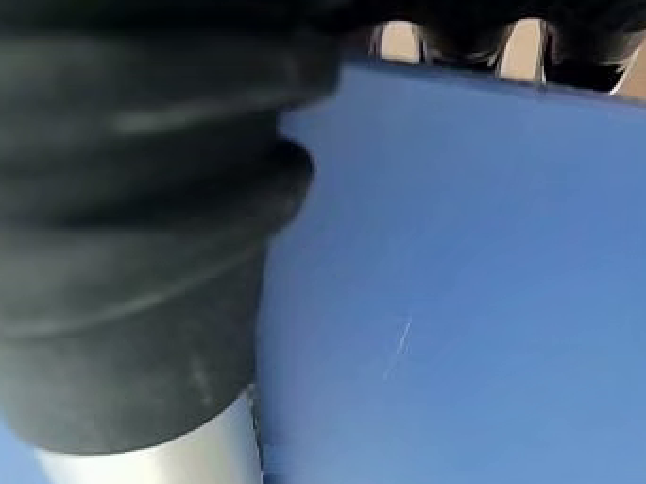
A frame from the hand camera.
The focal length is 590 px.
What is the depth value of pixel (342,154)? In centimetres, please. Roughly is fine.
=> Estimated at 8 centimetres.
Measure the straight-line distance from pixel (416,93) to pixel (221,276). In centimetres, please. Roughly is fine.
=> Roughly 4 centimetres in a straight line.
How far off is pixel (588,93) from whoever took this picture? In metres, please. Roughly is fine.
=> It's 0.09 metres away.
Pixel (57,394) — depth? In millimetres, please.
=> Close to 68 millimetres.
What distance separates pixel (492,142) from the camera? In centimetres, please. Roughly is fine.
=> It's about 9 centimetres away.
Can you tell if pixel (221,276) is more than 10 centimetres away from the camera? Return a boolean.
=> False
